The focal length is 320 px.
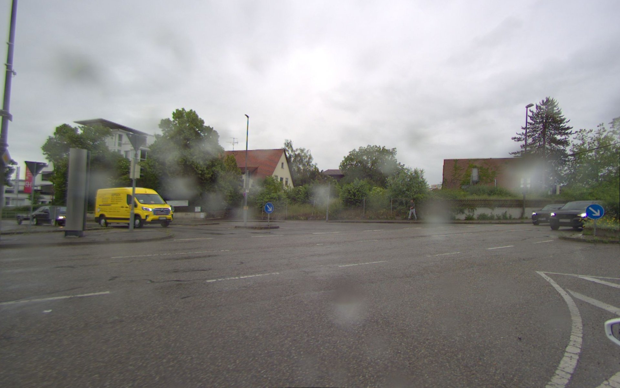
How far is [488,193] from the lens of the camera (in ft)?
109

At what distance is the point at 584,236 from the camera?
39.7 ft

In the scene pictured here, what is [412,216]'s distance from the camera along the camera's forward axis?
86.5 feet

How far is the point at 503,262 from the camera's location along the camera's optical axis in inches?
292

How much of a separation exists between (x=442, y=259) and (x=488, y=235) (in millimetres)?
6448

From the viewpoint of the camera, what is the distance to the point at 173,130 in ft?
105

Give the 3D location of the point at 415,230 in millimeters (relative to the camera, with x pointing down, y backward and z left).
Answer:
(1495, -14574, -4704)

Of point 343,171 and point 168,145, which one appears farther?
point 343,171

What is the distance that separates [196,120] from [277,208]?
12506mm

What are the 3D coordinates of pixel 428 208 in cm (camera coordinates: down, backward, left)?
(95, -2725, -994)

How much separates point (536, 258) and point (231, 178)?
116 ft

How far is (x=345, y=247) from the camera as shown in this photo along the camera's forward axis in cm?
932

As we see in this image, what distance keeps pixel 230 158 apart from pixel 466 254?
44.1 m

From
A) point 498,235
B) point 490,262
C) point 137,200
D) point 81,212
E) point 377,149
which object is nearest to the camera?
point 490,262

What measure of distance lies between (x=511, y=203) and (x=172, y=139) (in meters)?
33.4

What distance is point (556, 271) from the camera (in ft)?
21.8

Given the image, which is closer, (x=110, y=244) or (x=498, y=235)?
(x=110, y=244)

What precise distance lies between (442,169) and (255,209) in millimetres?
43498

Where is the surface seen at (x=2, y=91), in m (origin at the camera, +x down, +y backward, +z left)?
(-3.11, -9.83, 9.58)

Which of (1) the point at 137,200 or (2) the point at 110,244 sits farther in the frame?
(1) the point at 137,200

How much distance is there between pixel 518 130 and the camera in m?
55.5

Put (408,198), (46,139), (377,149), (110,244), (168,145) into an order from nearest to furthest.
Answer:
(110,244), (408,198), (168,145), (46,139), (377,149)

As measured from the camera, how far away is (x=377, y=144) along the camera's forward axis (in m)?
73.9
